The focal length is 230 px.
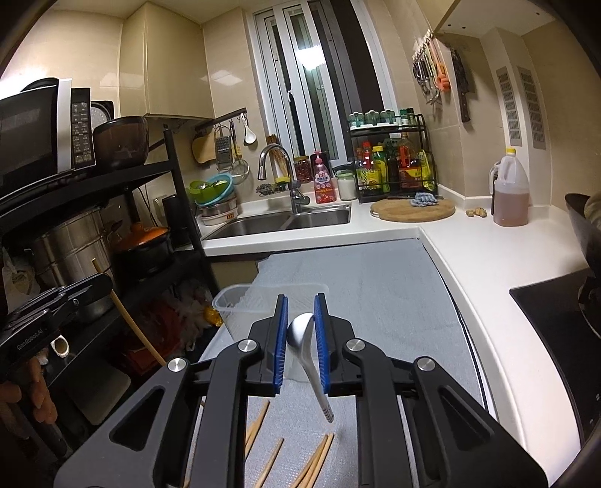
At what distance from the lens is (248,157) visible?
128.9 centimetres

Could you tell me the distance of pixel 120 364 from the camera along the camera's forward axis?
0.54 meters

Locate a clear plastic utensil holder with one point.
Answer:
(243,312)

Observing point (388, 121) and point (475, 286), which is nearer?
point (475, 286)

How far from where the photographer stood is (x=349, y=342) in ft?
0.26

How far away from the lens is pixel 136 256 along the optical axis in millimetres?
642

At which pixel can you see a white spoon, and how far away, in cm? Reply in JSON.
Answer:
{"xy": [306, 349], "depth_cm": 11.2}

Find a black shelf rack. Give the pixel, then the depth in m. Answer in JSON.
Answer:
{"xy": [131, 179], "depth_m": 0.540}

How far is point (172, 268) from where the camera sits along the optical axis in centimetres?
73.7

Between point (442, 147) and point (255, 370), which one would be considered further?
point (442, 147)

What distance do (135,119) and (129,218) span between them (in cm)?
52.1

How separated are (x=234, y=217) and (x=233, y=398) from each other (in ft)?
4.38

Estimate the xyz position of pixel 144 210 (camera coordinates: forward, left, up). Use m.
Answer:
(0.907, 0.744, 0.171)

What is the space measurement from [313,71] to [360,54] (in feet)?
0.99

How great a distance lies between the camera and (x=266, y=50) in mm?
1094

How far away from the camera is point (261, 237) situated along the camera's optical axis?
87.1cm

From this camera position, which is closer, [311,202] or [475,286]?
[475,286]

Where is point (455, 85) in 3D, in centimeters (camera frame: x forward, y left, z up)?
(51.9, -54.3, 56.6)

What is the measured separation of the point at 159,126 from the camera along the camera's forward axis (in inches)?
39.82

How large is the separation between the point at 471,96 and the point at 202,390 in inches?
38.53
